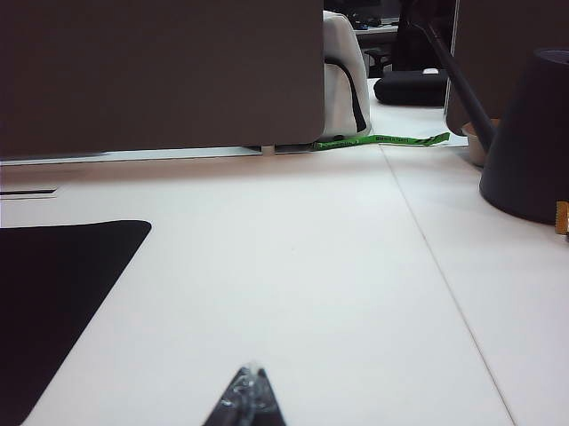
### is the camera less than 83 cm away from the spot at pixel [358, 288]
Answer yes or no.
Yes.

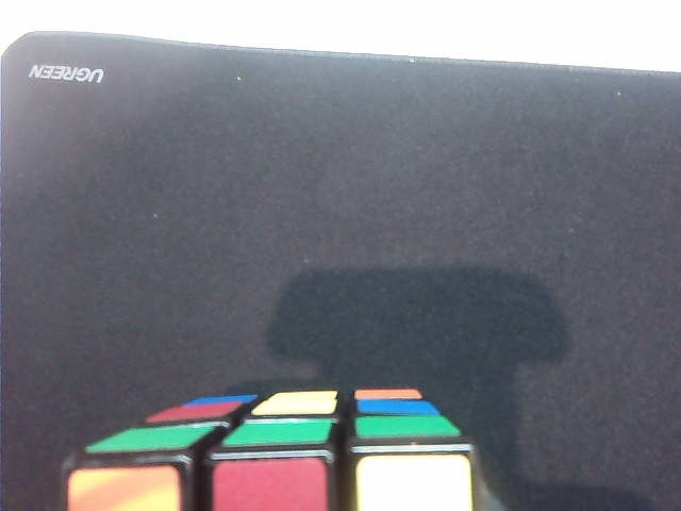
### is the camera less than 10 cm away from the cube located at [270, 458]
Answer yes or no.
Yes.

